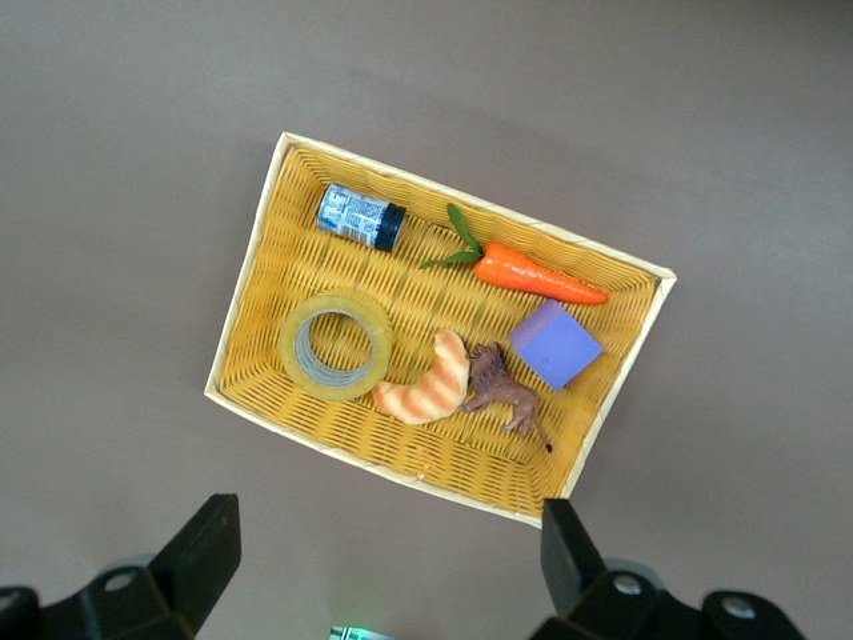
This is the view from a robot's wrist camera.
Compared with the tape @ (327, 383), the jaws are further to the right in the image.
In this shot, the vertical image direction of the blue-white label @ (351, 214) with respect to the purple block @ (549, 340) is up.
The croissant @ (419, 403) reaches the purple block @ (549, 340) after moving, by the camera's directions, 125 mm right, 68 mm up and 52 mm back.
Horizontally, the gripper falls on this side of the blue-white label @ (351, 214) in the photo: right
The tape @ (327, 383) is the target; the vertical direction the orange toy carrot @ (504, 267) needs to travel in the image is down.
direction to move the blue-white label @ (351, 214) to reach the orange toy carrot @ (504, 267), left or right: right
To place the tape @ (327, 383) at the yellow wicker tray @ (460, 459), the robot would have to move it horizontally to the right in the image.
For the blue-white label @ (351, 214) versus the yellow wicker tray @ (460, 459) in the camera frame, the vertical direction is up.
